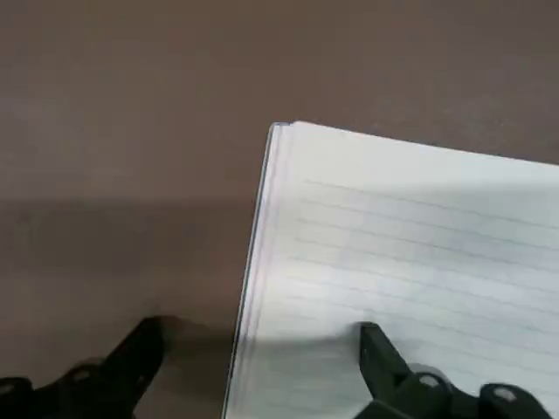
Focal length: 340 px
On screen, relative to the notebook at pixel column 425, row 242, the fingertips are lower.
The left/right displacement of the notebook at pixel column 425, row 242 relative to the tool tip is 6.6 cm to the right.
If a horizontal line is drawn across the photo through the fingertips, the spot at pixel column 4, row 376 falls below it.
